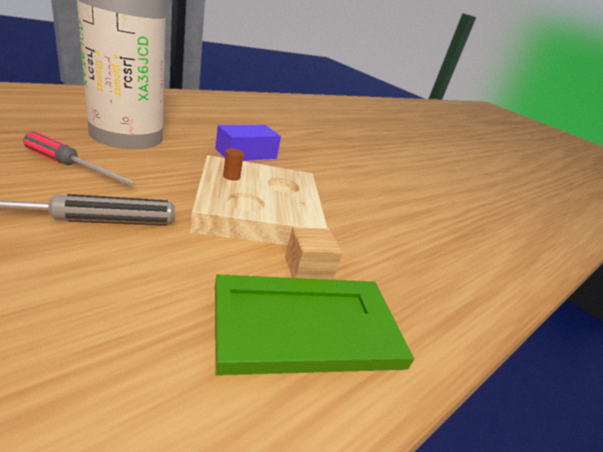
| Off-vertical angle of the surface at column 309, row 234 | 90 deg |
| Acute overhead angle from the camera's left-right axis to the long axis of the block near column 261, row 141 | 36 deg |
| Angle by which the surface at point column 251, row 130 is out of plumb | 90 deg |
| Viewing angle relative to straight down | 59 deg |
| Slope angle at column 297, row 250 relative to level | 89 deg |
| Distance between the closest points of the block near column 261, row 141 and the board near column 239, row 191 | 3 centimeters |
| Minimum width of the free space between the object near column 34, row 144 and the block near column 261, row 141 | 11 centimeters |
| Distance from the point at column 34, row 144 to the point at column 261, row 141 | 20 centimeters |
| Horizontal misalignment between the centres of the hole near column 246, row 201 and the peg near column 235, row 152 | 4 centimeters |
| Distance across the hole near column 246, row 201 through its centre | 3 centimeters |
